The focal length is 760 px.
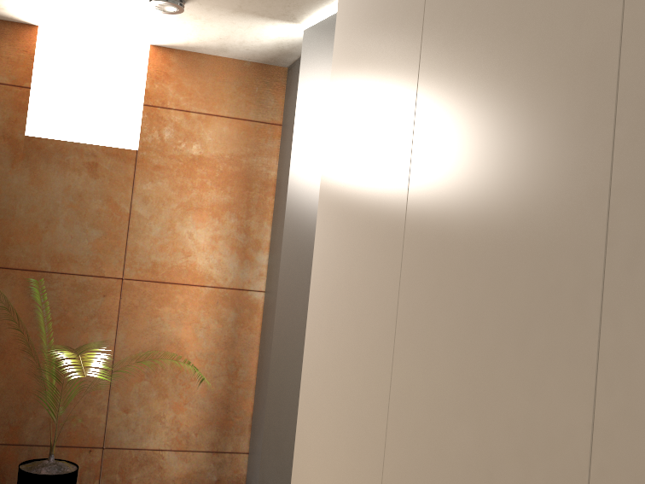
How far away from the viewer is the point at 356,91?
2496mm

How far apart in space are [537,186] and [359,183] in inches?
38.5

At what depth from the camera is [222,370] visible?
427 cm

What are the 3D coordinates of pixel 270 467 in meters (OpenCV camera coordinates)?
(-0.24, 1.01, 3.41)

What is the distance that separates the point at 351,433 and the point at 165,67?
2.66 m

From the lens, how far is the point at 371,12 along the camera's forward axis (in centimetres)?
243

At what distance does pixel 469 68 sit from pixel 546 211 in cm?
49

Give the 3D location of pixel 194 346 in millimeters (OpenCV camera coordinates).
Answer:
(-720, 587, 4227)

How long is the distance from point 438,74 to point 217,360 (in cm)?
274

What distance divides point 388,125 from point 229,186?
2.22m

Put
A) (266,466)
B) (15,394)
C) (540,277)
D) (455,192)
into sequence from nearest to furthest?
(540,277) → (455,192) → (266,466) → (15,394)

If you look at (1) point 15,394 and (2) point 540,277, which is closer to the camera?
(2) point 540,277

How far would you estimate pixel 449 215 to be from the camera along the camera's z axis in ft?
5.82

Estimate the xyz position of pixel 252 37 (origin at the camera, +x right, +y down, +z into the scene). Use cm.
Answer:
(-36, -106, 387)

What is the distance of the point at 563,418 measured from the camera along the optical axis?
4.28 ft

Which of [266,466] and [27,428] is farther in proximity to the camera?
[27,428]

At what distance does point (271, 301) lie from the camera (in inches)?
164

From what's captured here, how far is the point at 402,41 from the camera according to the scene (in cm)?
216

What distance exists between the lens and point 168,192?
165 inches

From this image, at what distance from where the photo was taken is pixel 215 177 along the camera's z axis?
4265mm

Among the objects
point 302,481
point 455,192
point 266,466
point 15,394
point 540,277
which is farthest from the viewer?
point 15,394

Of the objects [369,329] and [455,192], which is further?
[369,329]

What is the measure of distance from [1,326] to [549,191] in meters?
3.32
